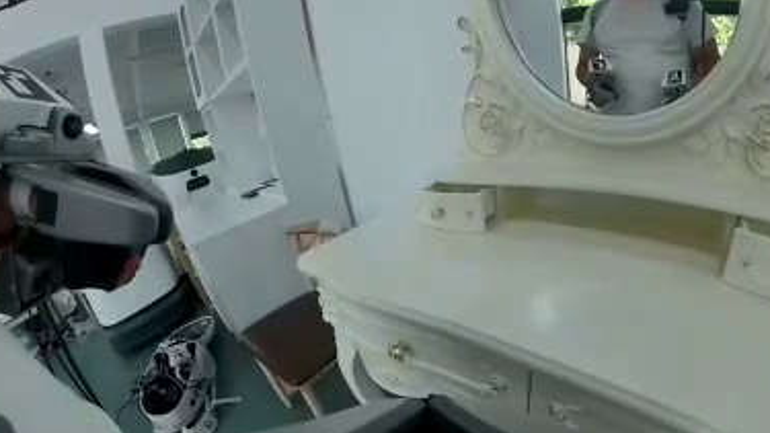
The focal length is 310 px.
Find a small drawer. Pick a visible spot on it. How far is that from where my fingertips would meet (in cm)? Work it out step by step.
Where the fingertips would meet: at (414, 401), depth ≈ 10.7 cm
Small drawer: at (452, 208), depth ≈ 58.7 cm
Forward = object depth − fingertip depth = 58.7 − 10.7 = 48.0 cm
Right of the fingertips ≈ 4.4 cm
Down from the fingertips ≈ -14.4 cm
Straight-line distance = √(forward² + right² + down²) = √(48.0² + 4.4² + (-14.4)²) = 50.3 cm
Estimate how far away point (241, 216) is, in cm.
105.4
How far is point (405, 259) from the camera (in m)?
0.53
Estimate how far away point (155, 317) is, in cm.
179.4
